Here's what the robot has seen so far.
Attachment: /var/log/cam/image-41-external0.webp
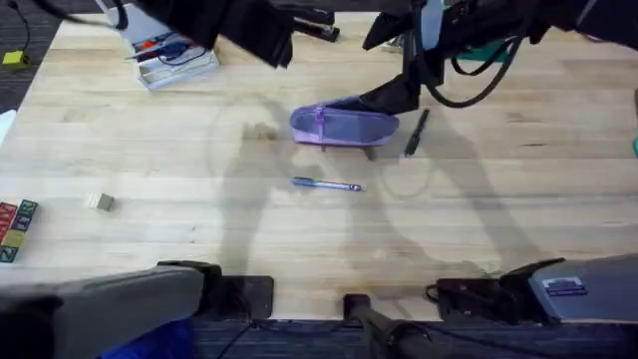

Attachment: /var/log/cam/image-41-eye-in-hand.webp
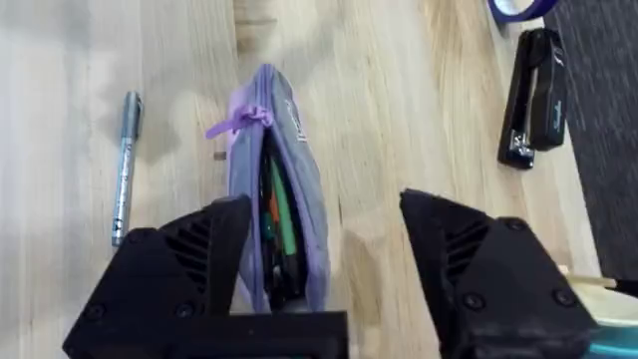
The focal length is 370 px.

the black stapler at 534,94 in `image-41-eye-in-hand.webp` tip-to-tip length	6.7 inches.
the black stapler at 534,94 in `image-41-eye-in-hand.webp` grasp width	2.7 inches.
